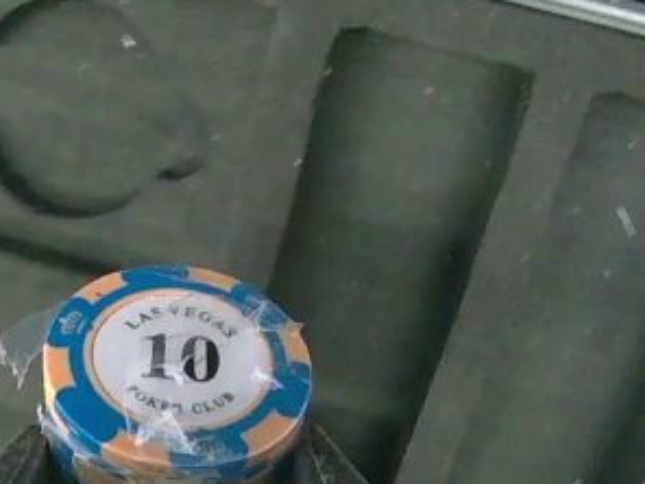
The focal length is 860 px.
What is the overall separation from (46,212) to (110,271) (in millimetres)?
23

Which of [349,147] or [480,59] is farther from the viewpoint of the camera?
[349,147]

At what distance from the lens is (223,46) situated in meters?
0.192

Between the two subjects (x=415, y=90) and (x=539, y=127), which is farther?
(x=415, y=90)

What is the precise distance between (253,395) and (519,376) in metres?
0.112

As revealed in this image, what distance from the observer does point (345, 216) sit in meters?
0.208

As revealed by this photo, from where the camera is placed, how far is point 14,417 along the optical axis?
0.750 ft

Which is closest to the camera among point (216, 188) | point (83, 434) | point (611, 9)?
point (83, 434)

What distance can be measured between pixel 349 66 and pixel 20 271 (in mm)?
89

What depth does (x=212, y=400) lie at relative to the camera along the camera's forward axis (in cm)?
11.8

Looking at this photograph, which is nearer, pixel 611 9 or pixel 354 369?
pixel 611 9

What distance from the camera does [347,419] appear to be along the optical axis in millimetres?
220

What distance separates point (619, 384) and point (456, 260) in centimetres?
5.2

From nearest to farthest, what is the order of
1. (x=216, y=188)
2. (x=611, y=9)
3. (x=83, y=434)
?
(x=83, y=434) < (x=611, y=9) < (x=216, y=188)

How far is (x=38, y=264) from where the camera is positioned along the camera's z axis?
0.196 meters

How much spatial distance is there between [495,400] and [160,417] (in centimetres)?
12.3

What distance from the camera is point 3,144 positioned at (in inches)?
8.30

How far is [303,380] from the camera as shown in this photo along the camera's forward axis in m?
0.123

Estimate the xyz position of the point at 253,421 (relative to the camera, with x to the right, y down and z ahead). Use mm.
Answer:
(-10, 25, 117)

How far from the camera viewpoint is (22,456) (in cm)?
11.6

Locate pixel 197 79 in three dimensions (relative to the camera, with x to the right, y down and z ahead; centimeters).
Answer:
(-2.9, -3.6, 19.5)

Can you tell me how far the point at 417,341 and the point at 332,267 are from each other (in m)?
0.028

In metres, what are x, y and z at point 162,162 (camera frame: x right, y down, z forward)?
(-0.039, -0.019, 0.209)
